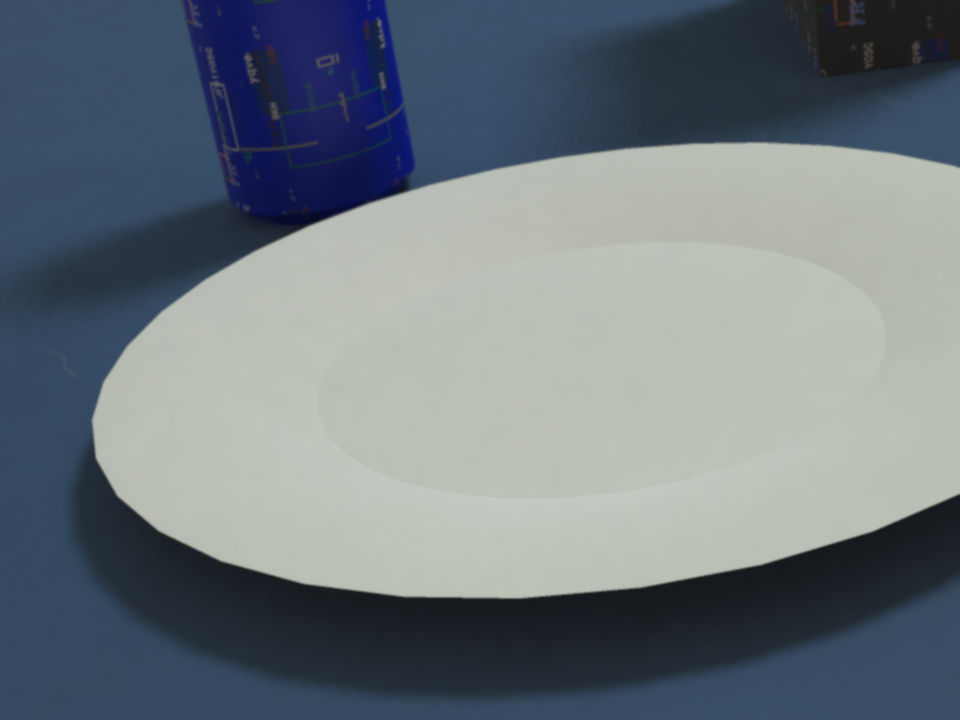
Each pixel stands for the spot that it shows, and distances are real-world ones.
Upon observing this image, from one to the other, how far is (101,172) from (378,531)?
32.9cm

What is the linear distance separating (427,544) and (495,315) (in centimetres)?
11.7

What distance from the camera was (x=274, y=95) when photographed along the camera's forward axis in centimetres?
45.7

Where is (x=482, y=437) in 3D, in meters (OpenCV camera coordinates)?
(0.001, 0.016, 0.326)

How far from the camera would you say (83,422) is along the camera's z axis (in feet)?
1.228

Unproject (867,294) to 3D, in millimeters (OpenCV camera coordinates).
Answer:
(90, -15, 359)

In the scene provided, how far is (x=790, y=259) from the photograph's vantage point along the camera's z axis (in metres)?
0.385

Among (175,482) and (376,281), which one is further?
(376,281)

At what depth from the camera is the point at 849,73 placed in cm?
53.3

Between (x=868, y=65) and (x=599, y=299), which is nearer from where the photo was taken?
(x=599, y=299)

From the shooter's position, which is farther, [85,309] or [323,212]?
[323,212]

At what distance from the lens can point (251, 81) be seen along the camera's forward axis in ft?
1.498

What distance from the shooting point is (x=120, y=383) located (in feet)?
1.167

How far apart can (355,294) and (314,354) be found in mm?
31

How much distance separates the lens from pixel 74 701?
0.885ft

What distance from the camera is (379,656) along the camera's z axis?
26.7 cm

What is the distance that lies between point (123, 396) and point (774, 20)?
1.186 ft
